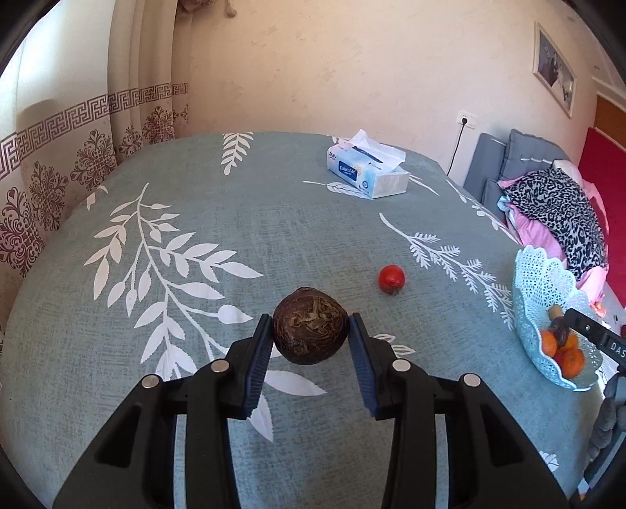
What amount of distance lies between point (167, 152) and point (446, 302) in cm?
53.9

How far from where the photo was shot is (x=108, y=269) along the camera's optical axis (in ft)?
0.614

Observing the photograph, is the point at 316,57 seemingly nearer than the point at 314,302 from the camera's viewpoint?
No

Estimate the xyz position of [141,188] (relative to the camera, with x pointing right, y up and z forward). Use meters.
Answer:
(-0.273, 0.113, 0.309)

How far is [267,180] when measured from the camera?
35.8cm

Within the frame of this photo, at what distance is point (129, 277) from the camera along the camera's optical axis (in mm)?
191

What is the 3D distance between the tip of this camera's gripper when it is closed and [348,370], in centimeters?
6.8

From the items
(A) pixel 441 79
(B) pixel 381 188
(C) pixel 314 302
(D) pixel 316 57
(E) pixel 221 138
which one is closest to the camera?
(C) pixel 314 302

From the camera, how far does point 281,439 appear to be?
4.81 inches

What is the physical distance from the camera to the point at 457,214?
0.376 meters

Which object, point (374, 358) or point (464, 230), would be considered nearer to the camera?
point (374, 358)

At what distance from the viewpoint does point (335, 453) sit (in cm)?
11.7

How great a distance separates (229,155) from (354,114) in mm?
862

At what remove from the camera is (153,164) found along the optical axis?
1.195 feet

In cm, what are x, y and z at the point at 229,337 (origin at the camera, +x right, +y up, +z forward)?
(-6.2, -6.1, 17.3)

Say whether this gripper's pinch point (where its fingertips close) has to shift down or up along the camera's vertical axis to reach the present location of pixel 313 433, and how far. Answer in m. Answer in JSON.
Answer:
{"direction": "down", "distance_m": 0.080}

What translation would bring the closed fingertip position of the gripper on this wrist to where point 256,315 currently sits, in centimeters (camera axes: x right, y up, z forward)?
(-4.4, -1.2, 6.2)

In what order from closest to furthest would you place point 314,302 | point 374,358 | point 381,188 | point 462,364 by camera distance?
point 374,358 → point 314,302 → point 462,364 → point 381,188

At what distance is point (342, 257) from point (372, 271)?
0.036 meters

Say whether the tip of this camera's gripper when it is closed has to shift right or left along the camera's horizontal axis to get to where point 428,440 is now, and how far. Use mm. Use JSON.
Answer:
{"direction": "right", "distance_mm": 30}

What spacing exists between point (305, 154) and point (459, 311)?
383 millimetres

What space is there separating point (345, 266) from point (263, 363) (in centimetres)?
16.8

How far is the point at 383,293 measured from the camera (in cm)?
22.8

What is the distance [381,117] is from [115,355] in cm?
130.2

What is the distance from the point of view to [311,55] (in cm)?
77.8

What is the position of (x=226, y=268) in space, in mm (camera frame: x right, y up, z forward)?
(-81, -10, 223)

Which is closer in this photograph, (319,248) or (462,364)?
(462,364)
